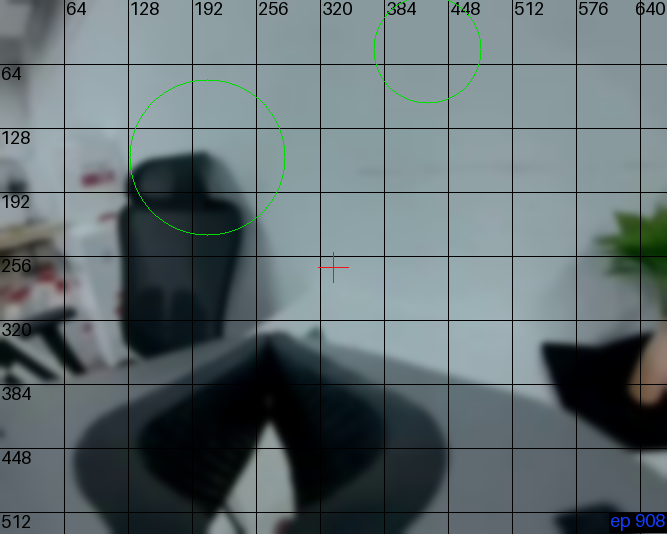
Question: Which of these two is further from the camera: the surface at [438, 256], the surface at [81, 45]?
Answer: The surface at [81, 45].

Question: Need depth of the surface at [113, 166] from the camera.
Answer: 1.142 m.

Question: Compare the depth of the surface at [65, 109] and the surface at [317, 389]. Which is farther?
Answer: The surface at [65, 109].

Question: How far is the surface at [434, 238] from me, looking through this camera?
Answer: 0.574 m.

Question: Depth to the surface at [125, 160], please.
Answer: 1.136 m.

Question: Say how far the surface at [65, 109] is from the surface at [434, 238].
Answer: 2.595 m.

